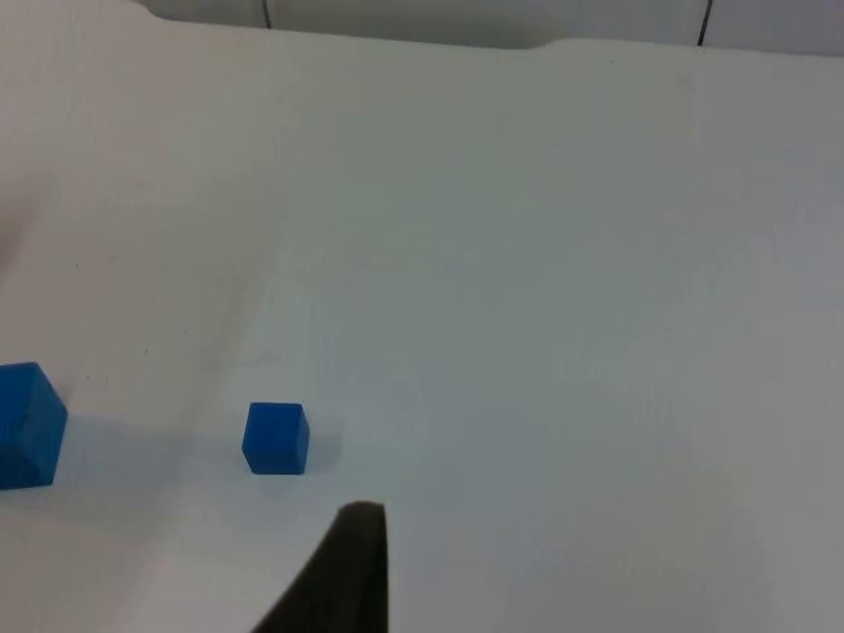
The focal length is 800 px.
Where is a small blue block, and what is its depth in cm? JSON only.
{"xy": [274, 439], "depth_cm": 35.9}
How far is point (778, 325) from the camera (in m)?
0.42
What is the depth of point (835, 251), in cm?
45.8
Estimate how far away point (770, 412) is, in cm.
39.0
